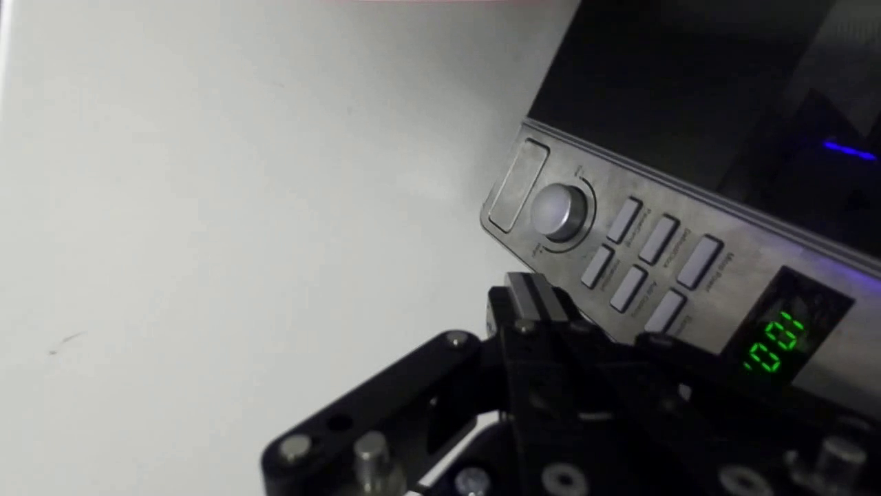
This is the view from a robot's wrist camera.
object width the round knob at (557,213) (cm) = 3.2
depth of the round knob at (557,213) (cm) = 25.9
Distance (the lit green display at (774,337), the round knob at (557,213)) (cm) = 11.5
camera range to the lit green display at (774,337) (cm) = 17.4
